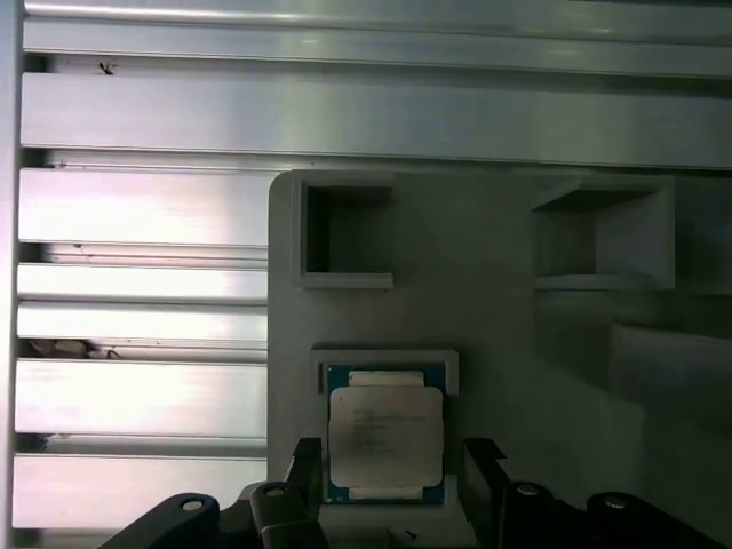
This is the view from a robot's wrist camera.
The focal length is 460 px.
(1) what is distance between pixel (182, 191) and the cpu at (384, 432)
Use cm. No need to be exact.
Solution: approx. 13 cm
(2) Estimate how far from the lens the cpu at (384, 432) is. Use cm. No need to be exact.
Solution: approx. 17 cm
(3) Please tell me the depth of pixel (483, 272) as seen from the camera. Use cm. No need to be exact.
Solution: approx. 19 cm
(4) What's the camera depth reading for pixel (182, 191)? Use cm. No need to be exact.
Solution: approx. 19 cm
